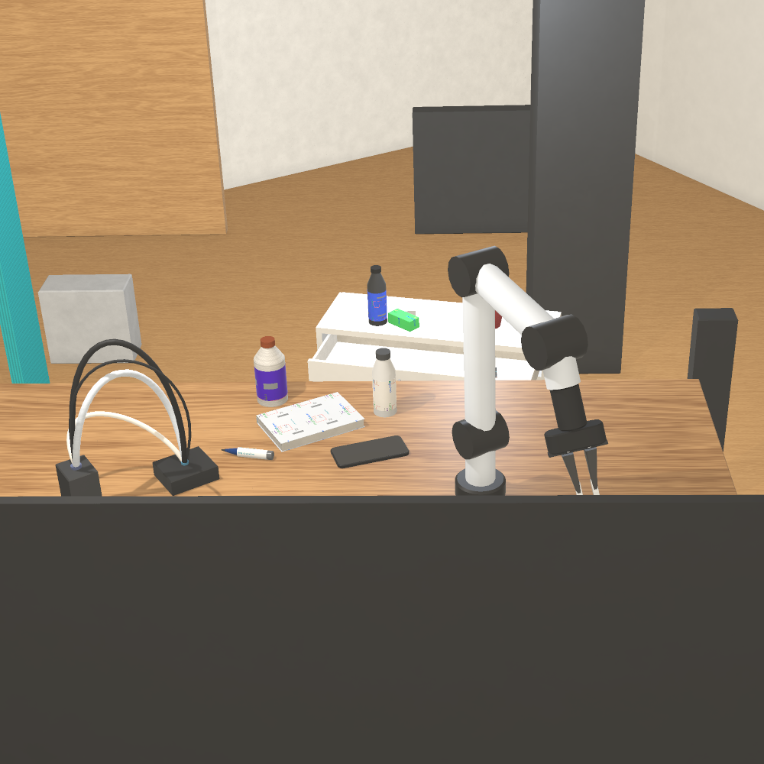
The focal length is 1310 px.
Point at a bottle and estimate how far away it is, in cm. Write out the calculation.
Pixel: (270, 374)
Edge pixels: (267, 336), (273, 407)
Size in the image = sqrt((273 - 267)^2 + (407 - 336)^2) = 71 px
Physical size: about 15.4 cm
Depth = focal length * physical size / size in the image = 1310 * 15.4 / 71 = 284.1 cm
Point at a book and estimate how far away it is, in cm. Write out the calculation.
Pixel: (310, 421)
Edge pixels: (266, 434), (354, 408)
Size in the image = sqrt((354 - 266)^2 + (434 - 408)^2) = 92 px
Physical size: about 19.4 cm
Depth = focal length * physical size / size in the image = 1310 * 19.4 / 92 = 276.2 cm
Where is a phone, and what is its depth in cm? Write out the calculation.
Pixel: (369, 451)
Edge pixels: (334, 458), (405, 444)
Size in the image = sqrt((405 - 334)^2 + (458 - 444)^2) = 72 px
Physical size: about 14.4 cm
Depth = focal length * physical size / size in the image = 1310 * 14.4 / 72 = 262.0 cm
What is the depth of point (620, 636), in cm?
210.8
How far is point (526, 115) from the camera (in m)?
5.125
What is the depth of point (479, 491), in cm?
239.7
